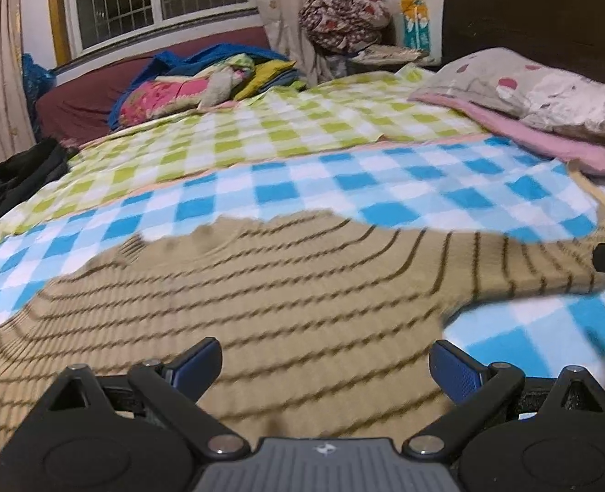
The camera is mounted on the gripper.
Of the surface at <546, 406> and the surface at <502, 78>, the one with the larger depth is the surface at <502, 78>.
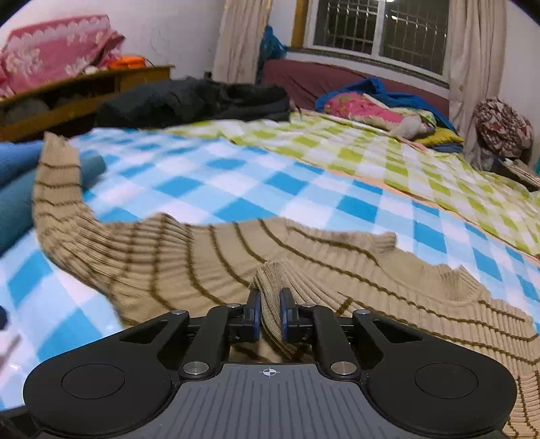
Of the surface at <209, 191> and the surface at <166, 299>, the one with the larger depth is the surface at <209, 191>.
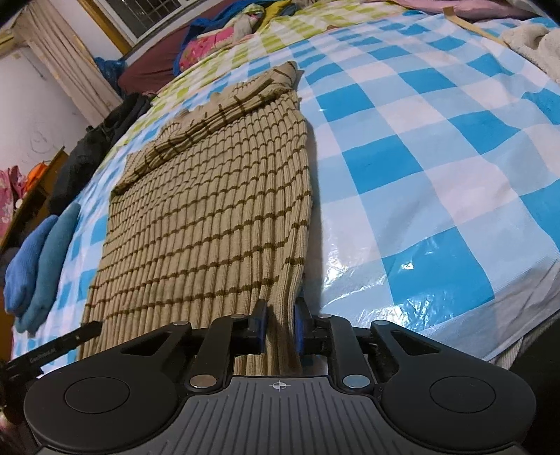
Of the surface at <237, 252> and the surface at <245, 168>, the one with the larger depth is the surface at <245, 168>.
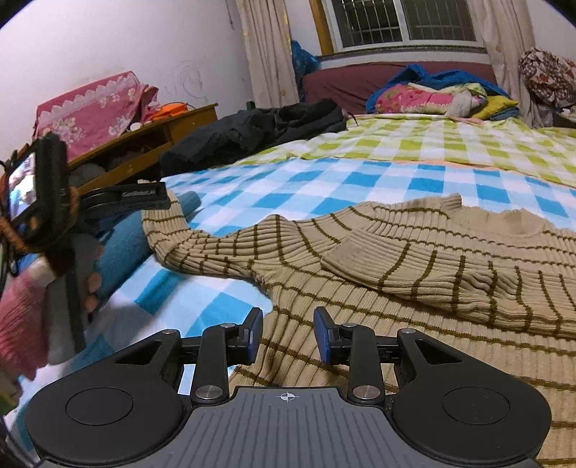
Of the surface at <220, 332> and the surface at <218, 440>, the one with the larger depth is the surface at <220, 332>.
